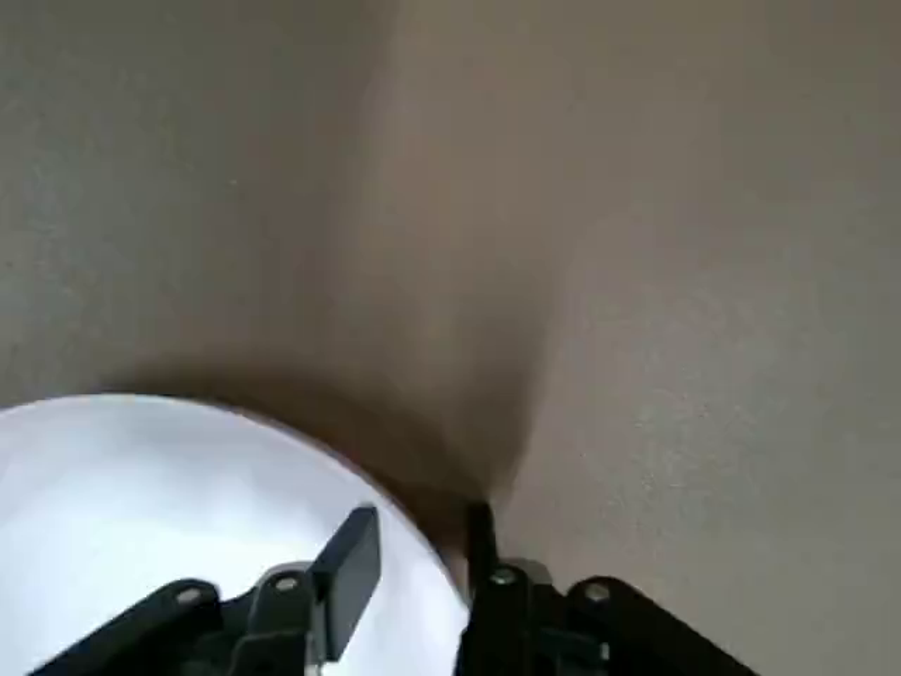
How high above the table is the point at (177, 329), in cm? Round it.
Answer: 0cm
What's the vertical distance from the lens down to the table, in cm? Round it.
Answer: 14cm
